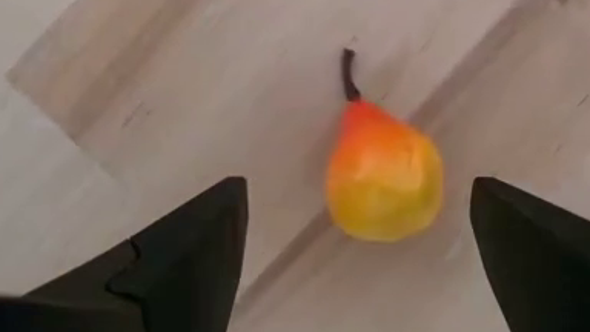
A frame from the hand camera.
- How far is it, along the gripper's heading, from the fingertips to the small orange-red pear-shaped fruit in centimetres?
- 0.9 cm from the fingertips.
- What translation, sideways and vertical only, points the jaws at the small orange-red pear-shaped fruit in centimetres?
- 0.6 cm to the right and 0.5 cm up to line up with the small orange-red pear-shaped fruit.
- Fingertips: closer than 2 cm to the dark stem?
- No
